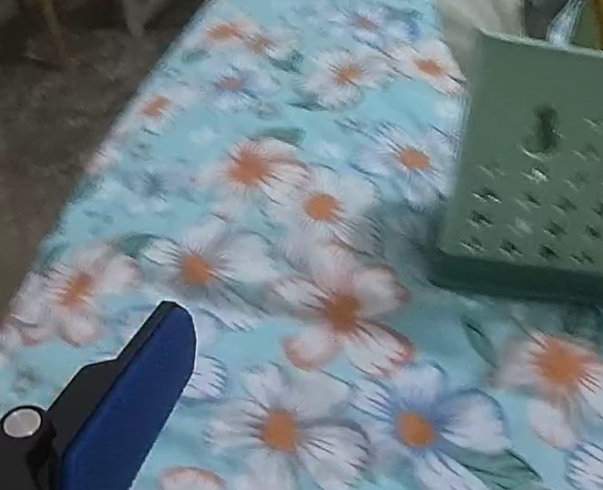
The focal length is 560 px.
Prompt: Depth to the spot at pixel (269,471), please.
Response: Depth: 22.0 cm.

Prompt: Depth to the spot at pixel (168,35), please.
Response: Depth: 138.5 cm.

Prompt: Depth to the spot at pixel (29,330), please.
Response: Depth: 26.9 cm.

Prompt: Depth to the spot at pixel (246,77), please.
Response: Depth: 39.1 cm.

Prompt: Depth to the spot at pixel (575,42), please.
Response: Depth: 22.4 cm.

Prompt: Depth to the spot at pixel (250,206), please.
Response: Depth: 29.6 cm.

